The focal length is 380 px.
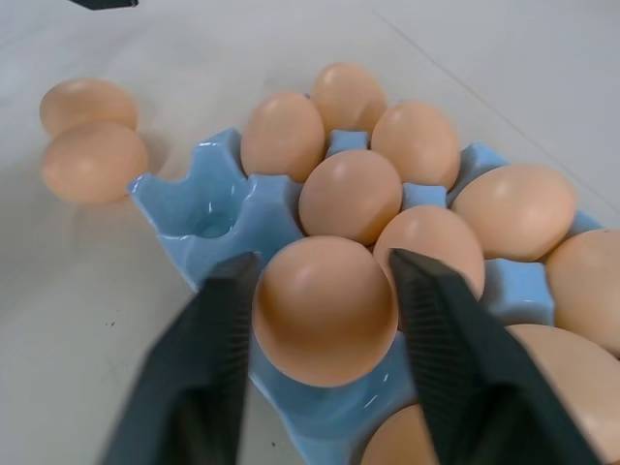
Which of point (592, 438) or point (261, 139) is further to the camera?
point (261, 139)

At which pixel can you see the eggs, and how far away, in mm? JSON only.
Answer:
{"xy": [324, 310], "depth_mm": 89}

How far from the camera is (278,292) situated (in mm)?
94

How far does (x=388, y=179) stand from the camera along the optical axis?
14.9cm

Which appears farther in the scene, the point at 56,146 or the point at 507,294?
the point at 56,146

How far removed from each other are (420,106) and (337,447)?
0.143m

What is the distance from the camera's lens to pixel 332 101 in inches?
7.56

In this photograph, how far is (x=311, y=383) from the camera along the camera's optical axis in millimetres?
97

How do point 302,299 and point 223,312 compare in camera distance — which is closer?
point 223,312

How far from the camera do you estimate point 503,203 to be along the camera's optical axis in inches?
5.81

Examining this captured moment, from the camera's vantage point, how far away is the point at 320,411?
115 millimetres

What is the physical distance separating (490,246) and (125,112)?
19.7 cm

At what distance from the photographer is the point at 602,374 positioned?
4.42 inches

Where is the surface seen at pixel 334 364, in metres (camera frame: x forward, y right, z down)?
(0.092, 0.007, 0.032)

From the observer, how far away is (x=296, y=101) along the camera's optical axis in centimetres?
17.9

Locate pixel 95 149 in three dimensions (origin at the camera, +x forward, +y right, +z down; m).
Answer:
(0.192, -0.105, -0.042)

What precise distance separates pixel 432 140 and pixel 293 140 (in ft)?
0.202
